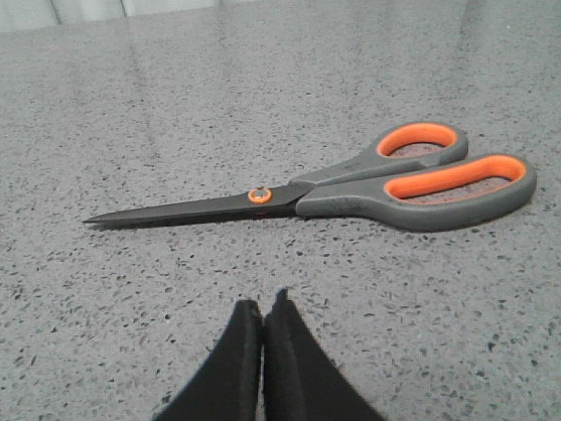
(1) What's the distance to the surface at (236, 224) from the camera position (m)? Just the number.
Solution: 0.223
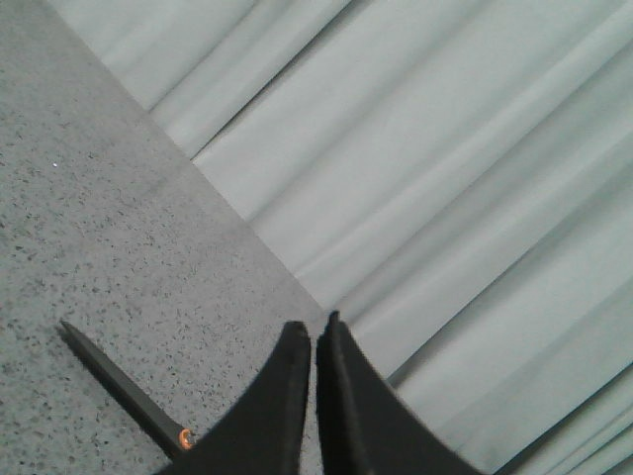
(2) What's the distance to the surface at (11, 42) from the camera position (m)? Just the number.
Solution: 0.398
